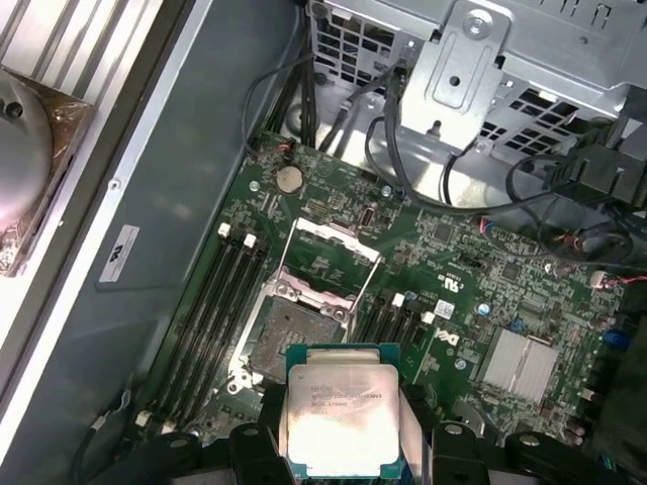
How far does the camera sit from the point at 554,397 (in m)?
0.294

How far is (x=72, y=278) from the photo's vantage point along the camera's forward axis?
0.513 feet

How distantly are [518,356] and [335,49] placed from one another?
0.254 m

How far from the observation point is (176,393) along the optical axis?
29.7cm

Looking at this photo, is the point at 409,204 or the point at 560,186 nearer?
the point at 560,186

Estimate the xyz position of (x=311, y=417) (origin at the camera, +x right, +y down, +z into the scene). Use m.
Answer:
(-0.003, 0.065, 0.152)

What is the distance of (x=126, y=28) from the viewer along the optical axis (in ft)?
1.122

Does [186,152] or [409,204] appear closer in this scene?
[186,152]

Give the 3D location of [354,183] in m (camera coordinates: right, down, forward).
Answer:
(0.025, -0.049, 0.308)

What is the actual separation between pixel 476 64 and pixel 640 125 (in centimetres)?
10.0

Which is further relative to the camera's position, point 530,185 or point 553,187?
point 530,185

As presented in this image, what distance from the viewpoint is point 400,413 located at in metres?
0.148

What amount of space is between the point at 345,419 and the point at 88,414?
17.9cm

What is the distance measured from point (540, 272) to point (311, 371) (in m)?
0.224

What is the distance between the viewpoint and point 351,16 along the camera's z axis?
0.239m

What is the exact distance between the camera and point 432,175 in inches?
12.62

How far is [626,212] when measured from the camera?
23.7 cm

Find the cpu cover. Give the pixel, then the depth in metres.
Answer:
(326, 231), 0.304 metres
